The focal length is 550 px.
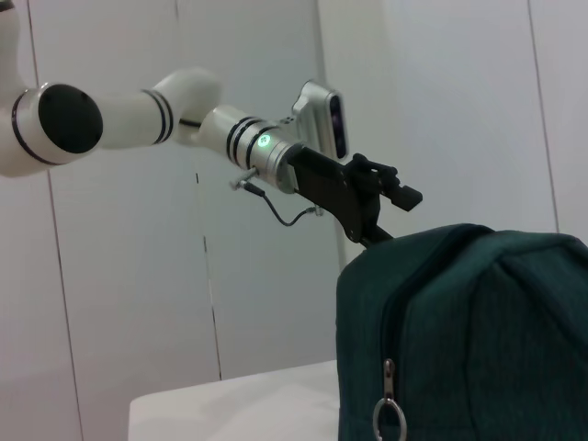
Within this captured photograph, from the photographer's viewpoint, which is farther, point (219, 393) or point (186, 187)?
point (186, 187)

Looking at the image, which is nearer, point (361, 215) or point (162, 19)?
point (361, 215)

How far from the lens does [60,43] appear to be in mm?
1381

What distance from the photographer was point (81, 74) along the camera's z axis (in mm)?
1393

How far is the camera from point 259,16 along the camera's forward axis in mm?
1419

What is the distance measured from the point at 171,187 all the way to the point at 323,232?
1.365 feet

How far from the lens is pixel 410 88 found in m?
1.023

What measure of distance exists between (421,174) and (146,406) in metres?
0.631

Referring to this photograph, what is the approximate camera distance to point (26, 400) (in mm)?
1411

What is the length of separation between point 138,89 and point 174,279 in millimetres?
493

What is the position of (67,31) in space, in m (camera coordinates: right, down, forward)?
(-0.571, -0.468, 1.379)

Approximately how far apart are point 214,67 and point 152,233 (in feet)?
1.498

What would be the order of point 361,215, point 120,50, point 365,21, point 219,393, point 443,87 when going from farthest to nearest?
point 120,50
point 365,21
point 443,87
point 219,393
point 361,215

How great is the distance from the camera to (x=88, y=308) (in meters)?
1.433

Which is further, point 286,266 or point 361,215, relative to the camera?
point 286,266

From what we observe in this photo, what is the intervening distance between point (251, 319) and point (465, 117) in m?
0.828

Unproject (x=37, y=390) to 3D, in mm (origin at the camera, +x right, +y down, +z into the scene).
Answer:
(-663, 425, 1415)

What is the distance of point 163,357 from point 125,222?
0.366m

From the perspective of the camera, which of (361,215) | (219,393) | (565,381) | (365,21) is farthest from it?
(365,21)

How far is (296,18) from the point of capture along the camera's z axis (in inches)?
56.21

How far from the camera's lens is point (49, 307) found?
1.418m

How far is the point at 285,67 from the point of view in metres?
1.436

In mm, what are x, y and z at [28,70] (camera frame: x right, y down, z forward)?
(-666, -374, 1379)
